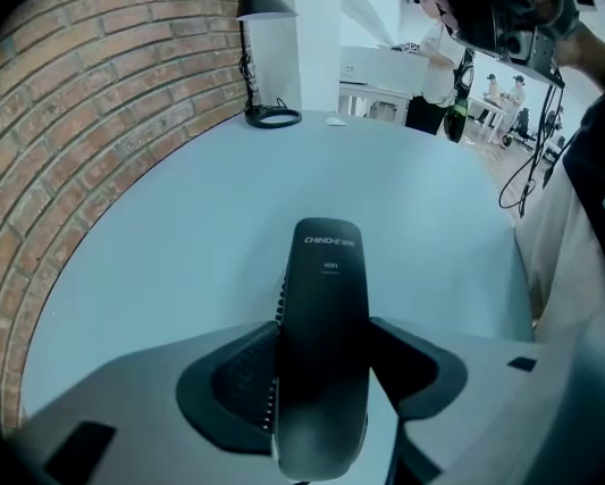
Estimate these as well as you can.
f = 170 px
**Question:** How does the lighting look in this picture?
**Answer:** The scene is brightly lit with a cool bluish tint, and the background at the upper right looks washed out.

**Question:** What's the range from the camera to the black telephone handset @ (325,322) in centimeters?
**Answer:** Depth: 9.8 centimetres.

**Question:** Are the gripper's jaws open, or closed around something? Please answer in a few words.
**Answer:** Closed around an object

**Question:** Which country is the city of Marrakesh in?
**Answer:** Marrakesh is in Morocco.

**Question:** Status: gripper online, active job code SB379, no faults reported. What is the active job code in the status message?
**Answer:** The active job code is SB379.

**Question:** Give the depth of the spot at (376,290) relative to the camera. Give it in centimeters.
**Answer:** Roughly 15.3 centimetres.

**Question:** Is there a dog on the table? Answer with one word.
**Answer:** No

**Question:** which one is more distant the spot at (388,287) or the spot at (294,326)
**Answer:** The spot at (388,287) is further.

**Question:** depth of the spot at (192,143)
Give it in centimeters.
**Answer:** Looks like 39.7 centimetres.

